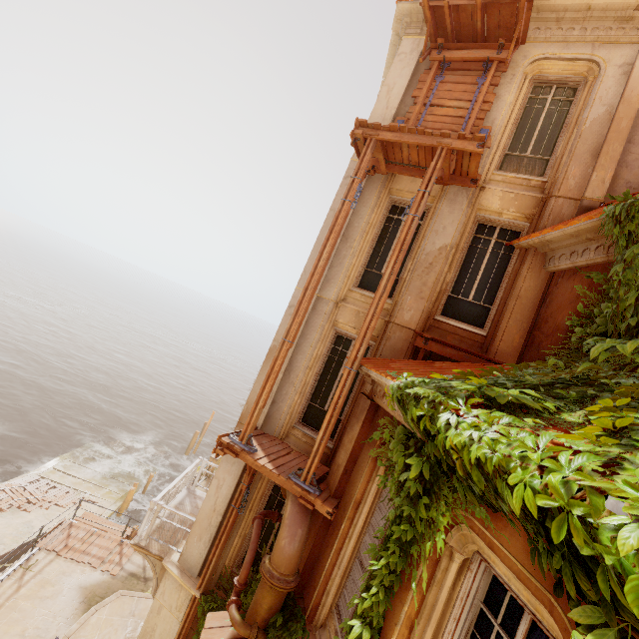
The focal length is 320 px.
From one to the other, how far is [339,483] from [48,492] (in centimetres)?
2636

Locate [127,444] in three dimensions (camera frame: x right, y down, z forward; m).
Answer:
(-20.21, 13.18, 33.59)

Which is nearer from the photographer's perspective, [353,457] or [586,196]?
[353,457]

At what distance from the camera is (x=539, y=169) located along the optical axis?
25.2ft

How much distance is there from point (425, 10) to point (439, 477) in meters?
9.87

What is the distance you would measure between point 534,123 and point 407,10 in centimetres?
472

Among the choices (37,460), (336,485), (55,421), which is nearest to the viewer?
(336,485)

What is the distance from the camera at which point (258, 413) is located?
676 centimetres

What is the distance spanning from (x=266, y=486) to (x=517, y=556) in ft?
22.0

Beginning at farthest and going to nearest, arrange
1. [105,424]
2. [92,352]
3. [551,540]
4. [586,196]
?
[92,352], [105,424], [586,196], [551,540]

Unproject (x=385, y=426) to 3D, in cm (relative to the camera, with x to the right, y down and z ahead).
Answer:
(116, 188, 561)

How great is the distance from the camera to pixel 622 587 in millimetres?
1435

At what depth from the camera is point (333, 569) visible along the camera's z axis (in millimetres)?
5562

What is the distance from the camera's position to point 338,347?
841cm

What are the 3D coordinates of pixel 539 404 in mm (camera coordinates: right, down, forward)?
(2034, 789, 2951)

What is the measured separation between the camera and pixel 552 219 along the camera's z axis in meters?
6.95

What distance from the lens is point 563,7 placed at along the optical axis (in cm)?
739

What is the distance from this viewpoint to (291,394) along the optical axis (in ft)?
26.7

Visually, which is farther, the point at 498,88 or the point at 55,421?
the point at 55,421

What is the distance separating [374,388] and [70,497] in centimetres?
2693

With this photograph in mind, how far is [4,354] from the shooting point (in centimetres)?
4303

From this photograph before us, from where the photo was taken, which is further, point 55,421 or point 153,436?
point 153,436

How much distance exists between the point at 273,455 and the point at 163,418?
1727 inches
